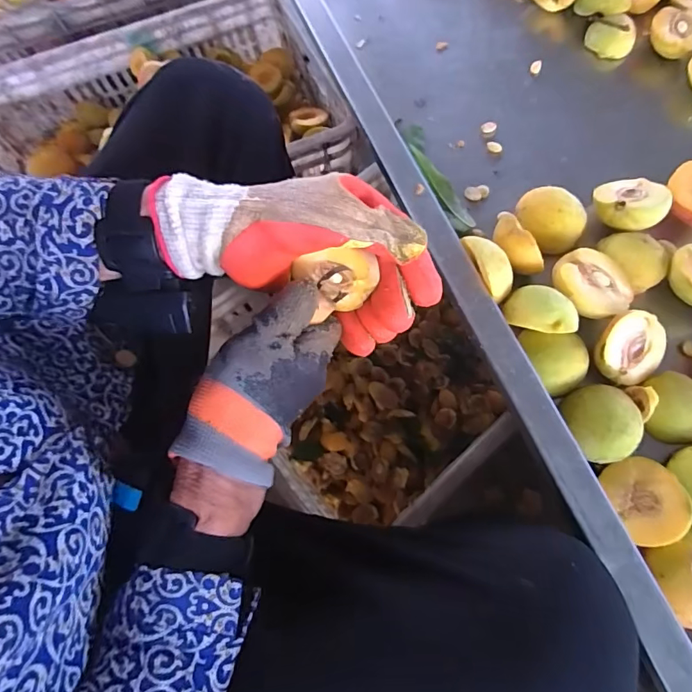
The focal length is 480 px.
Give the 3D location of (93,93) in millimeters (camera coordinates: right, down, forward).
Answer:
(-414, -422, 813)

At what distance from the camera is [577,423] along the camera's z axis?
0.341 m

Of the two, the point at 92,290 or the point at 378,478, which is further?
the point at 378,478

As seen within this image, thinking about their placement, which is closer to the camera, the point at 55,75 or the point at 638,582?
the point at 638,582

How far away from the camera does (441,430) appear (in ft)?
2.252

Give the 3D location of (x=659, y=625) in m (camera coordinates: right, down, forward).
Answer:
(0.185, 0.163, 0.279)

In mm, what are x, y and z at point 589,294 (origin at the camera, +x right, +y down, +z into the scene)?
(190, -41, 357)

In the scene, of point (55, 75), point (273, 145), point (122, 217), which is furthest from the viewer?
point (55, 75)

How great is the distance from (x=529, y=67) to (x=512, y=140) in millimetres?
102

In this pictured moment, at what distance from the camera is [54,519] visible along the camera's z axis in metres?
0.266

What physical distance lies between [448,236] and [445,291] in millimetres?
48

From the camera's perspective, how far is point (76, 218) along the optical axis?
30.4cm

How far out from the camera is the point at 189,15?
0.763 metres

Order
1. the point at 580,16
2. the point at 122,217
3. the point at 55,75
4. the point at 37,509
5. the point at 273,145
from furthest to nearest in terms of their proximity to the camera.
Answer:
the point at 55,75 > the point at 580,16 > the point at 273,145 > the point at 122,217 > the point at 37,509

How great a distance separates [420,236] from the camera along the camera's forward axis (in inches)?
12.49

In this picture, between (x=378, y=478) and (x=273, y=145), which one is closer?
(x=273, y=145)

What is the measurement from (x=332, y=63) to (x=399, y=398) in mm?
428

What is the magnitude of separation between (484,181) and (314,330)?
0.816 ft

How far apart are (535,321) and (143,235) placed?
0.274 metres

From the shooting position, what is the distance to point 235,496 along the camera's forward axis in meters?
0.308

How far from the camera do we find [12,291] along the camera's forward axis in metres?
0.329

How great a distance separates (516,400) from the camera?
0.329 meters

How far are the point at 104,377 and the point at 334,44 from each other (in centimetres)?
37.4
